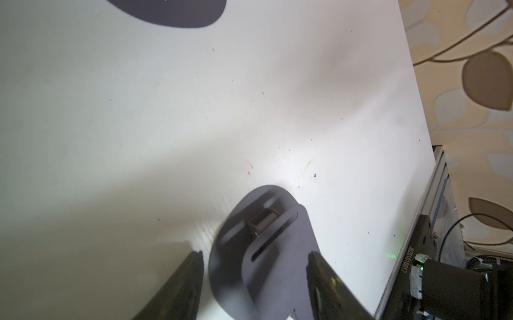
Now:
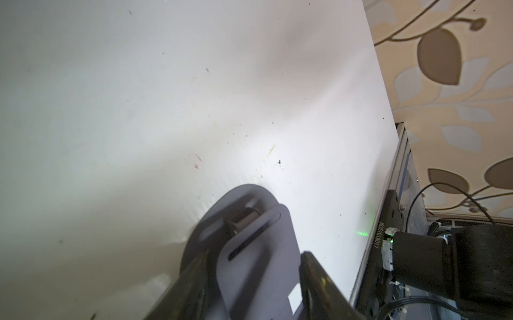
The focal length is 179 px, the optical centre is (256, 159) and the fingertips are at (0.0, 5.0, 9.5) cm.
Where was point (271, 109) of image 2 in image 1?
[311, 127]
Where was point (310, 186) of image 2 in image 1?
[340, 201]
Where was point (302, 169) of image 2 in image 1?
[334, 184]
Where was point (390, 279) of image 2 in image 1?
[417, 307]
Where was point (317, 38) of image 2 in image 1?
[357, 62]
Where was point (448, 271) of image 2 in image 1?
[487, 310]
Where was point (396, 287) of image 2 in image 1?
[425, 318]
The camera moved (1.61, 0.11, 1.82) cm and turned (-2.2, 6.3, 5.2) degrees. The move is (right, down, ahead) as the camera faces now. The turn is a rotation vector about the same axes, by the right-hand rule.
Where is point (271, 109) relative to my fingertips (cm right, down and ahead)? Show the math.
Same point in image 1: (311, 127)
Lens distortion: small
Corrected for the turn = (311, 127) rotated by (2.2, -6.3, -5.2) degrees = (287, 117)
Disparity in x = 287 − 271 = 16 px
Pixels from centre = 287 − 256 = 31 px
Depth = (focal length × move right − pixels from centre × move ahead) / disparity = (179 × 1.61 − 31 × 1.82) / 16 = (288.19 − 56.42) / 16 = 231.77 / 16 = 14.5 cm
Right of the camera ≈ 1.2 cm
Down from the camera ≈ -3.8 cm
From the fingertips = (right, down, depth) − fingertips = (1.2, -3.8, 14.5) − (0.0, 5.0, 9.5) = (1.2, -8.8, 5.0) cm
Between the fingers? no
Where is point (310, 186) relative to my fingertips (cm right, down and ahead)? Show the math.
Same point in image 1: (340, 201)
Lens distortion: small
Corrected for the turn = (340, 201) rotated by (2.2, -6.3, -5.2) degrees = (320, 186)
Disparity in x = 320 − 310 = 10 px
Pixels from centre = 320 − 256 = 64 px
Depth = (focal length × move right − pixels from centre × move ahead) / disparity = (179 × 1.61 − 64 × 1.82) / 10 = (288.19 − 116.48) / 10 = 171.71 / 10 = 17.2 cm
Right of the camera ≈ 5.2 cm
Down from the camera ≈ 2.4 cm
From the fingertips = (right, down, depth) − fingertips = (5.2, 2.4, 17.2) − (0.0, 5.0, 9.5) = (5.2, -2.6, 7.7) cm
Between the fingers? no
